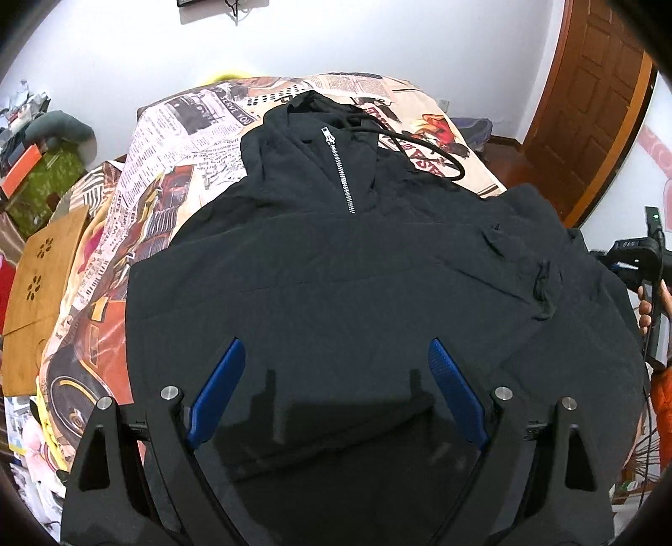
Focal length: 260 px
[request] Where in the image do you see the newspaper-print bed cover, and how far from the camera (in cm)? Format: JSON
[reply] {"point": [168, 160], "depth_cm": 34.5}
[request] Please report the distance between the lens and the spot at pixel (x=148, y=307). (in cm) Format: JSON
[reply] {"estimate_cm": 20.2}
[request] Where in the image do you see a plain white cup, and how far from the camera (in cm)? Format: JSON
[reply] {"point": null, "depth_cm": null}
